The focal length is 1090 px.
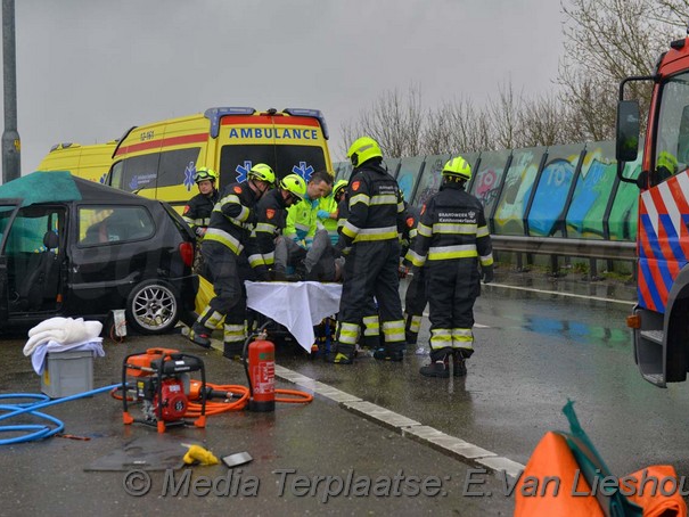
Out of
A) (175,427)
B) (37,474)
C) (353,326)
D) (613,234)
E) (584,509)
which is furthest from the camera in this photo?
(613,234)

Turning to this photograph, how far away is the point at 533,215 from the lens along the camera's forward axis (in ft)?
69.1

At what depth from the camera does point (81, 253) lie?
11.8 meters

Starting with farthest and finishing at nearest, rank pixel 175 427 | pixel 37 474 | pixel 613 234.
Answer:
pixel 613 234
pixel 175 427
pixel 37 474

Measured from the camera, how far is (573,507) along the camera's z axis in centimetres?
401

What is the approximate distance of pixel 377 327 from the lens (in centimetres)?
1004

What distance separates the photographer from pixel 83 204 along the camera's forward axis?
39.1 ft

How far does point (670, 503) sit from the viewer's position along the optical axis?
4075 mm

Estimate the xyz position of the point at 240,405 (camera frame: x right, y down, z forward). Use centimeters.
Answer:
(-72, 103, 762)

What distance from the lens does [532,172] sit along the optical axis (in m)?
21.8

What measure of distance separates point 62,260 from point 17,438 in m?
5.38

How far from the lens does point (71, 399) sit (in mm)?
7890

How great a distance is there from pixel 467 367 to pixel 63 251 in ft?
15.4

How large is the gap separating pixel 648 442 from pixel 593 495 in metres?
2.91

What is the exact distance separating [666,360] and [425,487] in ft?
6.94

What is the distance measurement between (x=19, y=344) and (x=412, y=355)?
4117mm

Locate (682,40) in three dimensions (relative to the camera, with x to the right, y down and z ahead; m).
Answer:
(2.20, -1.42, 7.08)

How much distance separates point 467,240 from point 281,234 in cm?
265

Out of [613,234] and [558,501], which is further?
[613,234]

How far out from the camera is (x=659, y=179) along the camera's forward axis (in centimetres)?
714

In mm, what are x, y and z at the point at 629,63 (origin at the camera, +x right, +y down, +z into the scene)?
(6151, -4219, 23566)

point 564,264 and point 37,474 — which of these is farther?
point 564,264
